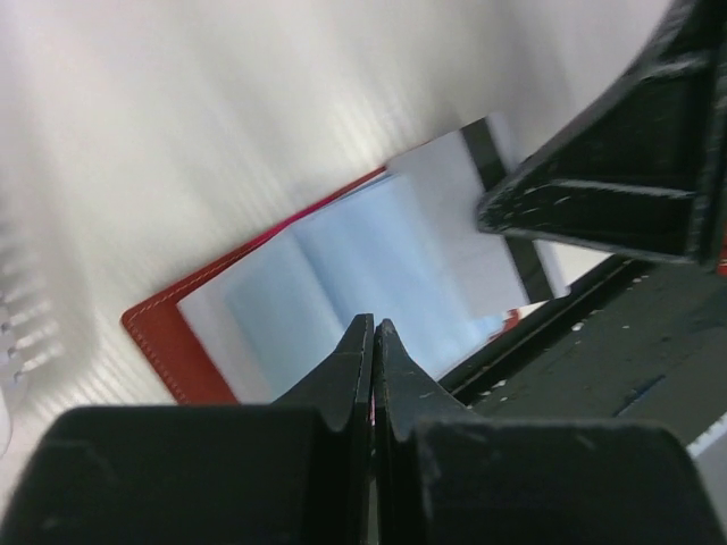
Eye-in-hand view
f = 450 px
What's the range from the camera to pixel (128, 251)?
7.2 inches
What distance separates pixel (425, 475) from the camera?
1.2 inches
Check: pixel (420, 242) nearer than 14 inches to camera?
yes
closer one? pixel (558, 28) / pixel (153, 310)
pixel (153, 310)
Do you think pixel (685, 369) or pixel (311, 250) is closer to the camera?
pixel (311, 250)
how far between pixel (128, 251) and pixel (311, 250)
3.0 inches
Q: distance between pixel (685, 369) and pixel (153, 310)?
11.6 inches
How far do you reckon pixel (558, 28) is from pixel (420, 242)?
5.1 inches
